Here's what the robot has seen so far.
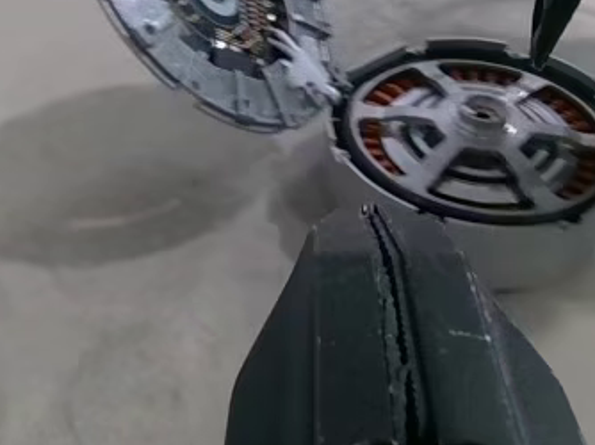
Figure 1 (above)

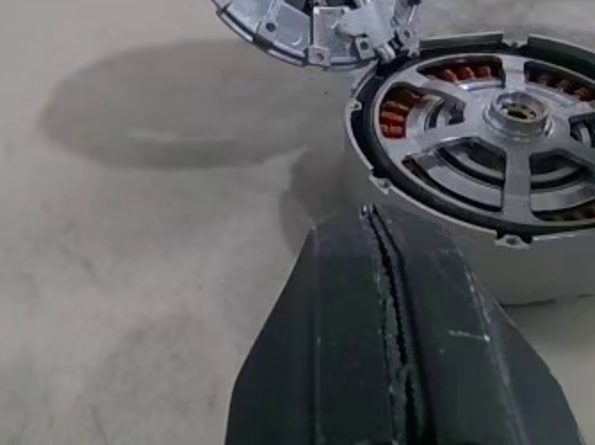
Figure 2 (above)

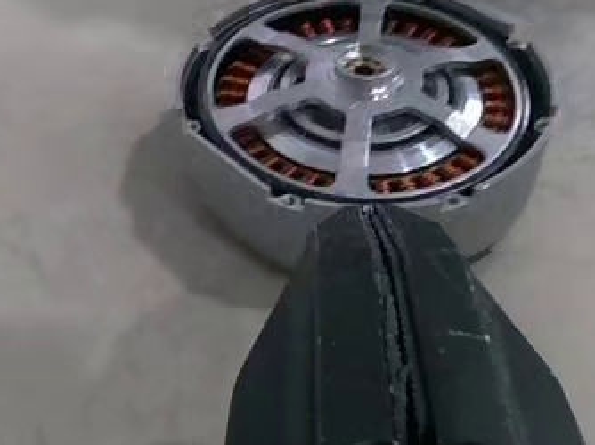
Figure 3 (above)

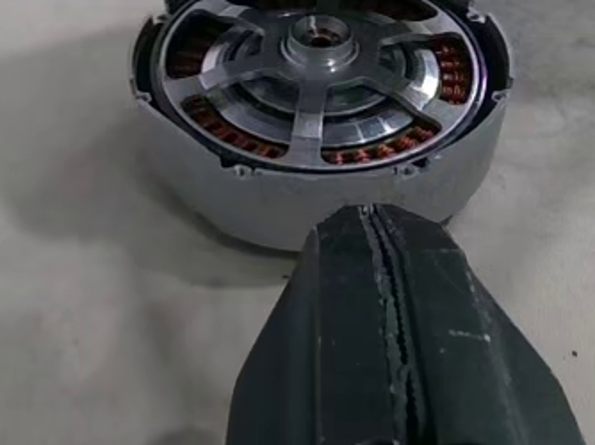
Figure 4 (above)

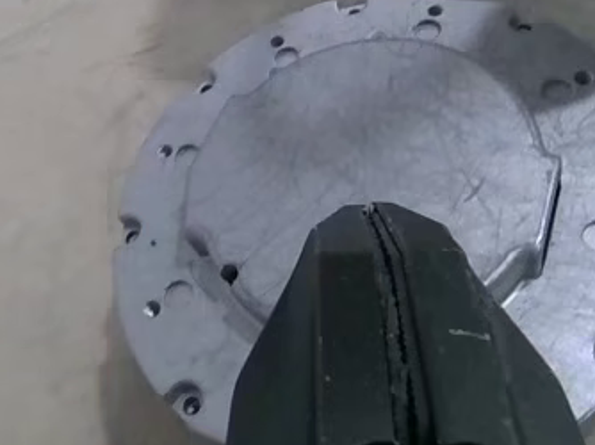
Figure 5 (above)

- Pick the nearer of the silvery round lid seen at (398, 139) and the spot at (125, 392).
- The silvery round lid seen at (398, 139).
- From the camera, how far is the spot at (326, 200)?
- 4.7 inches.
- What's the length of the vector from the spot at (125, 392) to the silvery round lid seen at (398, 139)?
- 2.9 inches.
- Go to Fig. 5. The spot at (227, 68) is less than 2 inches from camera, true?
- No.
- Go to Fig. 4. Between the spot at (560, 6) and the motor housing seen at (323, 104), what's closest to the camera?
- The motor housing seen at (323, 104).
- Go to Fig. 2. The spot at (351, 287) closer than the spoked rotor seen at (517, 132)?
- Yes.
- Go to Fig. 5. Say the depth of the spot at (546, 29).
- 5.2 inches.
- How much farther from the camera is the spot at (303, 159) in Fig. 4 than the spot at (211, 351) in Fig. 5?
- 1.1 inches.
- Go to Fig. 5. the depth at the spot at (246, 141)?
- 5.1 inches.
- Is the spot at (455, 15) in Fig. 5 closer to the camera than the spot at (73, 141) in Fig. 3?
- Yes.
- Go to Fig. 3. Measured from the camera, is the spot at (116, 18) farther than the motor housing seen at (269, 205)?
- Yes.
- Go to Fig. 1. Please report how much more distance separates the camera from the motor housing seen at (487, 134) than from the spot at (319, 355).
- 5.4 inches.
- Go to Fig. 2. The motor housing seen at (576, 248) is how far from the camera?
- 6.3 inches.
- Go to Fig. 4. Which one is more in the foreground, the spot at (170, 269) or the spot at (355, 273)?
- The spot at (355, 273).
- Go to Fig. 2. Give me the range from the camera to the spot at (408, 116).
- 7.5 inches.
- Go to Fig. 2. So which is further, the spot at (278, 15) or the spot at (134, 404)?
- The spot at (278, 15).
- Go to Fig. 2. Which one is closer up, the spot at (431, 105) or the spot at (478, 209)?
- The spot at (478, 209).
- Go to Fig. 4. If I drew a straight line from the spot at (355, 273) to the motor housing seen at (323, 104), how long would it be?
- 3.3 inches.
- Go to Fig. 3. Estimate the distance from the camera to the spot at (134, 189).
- 7.4 inches.
